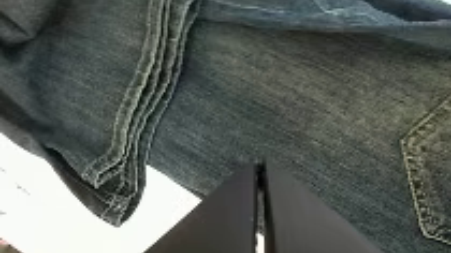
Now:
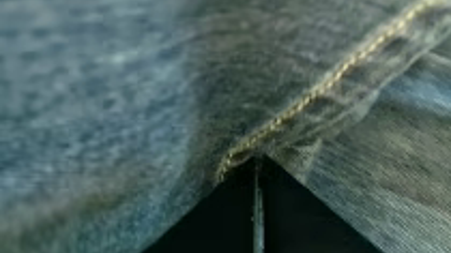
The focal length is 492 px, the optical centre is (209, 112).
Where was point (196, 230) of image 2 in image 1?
on the gripper
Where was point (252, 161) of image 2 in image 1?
on the gripper
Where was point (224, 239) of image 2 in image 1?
on the gripper
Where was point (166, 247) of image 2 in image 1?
on the gripper
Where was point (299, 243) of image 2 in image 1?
on the gripper
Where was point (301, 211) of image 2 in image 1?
on the gripper
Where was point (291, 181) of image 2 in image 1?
on the gripper
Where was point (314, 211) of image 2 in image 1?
on the gripper
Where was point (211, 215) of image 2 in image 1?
on the gripper
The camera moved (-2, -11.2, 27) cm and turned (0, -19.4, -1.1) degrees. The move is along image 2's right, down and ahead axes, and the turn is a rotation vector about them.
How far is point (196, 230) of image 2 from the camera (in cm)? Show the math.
In image 1: it moves with the camera, so can't triangulate
Depth ≈ 10.9 cm
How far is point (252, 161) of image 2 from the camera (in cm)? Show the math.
In image 1: it moves with the camera, so can't triangulate
Depth ≈ 15.3 cm
